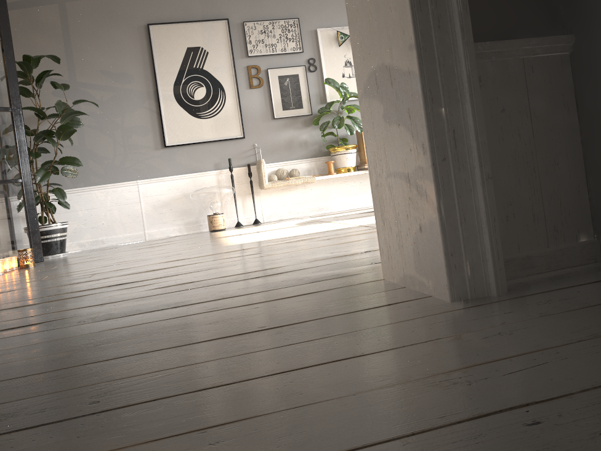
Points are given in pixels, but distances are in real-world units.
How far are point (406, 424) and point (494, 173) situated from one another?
0.81 meters

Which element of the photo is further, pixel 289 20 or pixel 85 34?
pixel 289 20

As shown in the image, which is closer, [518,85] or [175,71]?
[518,85]

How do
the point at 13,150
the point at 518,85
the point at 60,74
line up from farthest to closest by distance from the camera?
the point at 60,74 > the point at 13,150 > the point at 518,85

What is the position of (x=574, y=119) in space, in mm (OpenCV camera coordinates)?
(697, -268, 1371)

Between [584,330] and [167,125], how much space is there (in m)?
4.92

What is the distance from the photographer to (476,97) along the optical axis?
4.05ft

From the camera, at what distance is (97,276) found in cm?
279

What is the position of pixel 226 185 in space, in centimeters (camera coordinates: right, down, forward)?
(-75, -41, 554)

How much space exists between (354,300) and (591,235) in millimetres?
625

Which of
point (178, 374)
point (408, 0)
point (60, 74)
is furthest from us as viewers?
point (60, 74)

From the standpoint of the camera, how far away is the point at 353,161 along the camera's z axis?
5529 millimetres

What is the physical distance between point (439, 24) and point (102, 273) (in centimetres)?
234

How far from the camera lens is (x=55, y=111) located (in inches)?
203

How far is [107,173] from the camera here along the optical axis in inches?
208

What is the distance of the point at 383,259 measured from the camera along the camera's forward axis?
1648 millimetres

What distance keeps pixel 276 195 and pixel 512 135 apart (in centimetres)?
440

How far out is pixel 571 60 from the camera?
136cm

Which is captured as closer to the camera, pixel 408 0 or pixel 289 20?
pixel 408 0

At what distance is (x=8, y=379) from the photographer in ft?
3.78

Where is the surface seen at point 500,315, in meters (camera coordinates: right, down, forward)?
(0.40, 0.18, 1.11)

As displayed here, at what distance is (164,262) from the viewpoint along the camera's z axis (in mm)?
3058

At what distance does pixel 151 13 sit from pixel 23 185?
222 centimetres
